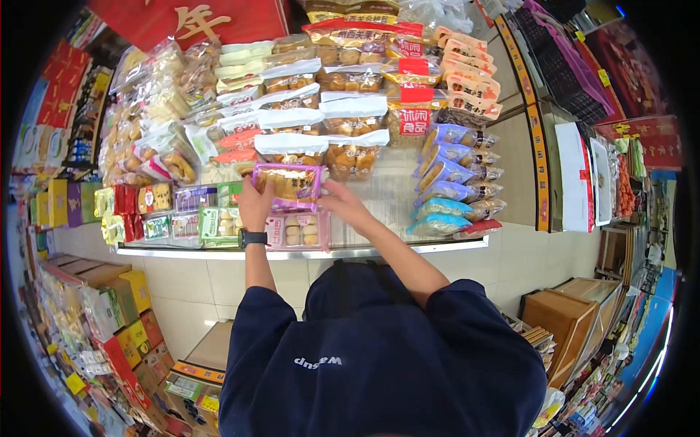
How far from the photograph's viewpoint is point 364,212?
0.449 metres

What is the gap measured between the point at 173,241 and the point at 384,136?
826 millimetres

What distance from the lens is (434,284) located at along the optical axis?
42.4 centimetres

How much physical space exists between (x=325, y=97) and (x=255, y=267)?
44.9 cm

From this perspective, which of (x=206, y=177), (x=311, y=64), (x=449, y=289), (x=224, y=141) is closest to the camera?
(x=449, y=289)

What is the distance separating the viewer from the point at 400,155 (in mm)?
696

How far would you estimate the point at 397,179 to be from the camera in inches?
27.78

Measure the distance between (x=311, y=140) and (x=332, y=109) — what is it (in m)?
0.099

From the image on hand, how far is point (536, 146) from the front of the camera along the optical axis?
81.4cm

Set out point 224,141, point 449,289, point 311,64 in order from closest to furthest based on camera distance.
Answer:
point 449,289 → point 311,64 → point 224,141

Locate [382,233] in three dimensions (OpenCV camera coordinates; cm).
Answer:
(6.9, 1.9, 43.7)

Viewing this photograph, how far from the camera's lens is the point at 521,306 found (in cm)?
166.4

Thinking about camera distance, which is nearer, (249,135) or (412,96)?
(412,96)

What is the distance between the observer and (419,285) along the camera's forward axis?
0.430 metres

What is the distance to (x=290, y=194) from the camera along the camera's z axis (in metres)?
0.544

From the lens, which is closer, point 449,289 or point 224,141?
point 449,289

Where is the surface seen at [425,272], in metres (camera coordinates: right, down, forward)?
(0.158, 0.098, 0.426)

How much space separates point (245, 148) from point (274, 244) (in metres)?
0.281

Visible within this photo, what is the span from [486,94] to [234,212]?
821 millimetres

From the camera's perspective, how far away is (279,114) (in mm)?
506

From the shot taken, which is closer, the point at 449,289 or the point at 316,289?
the point at 449,289

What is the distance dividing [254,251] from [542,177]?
1307mm

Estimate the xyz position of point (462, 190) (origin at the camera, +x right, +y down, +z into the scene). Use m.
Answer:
(0.321, -0.094, 0.562)
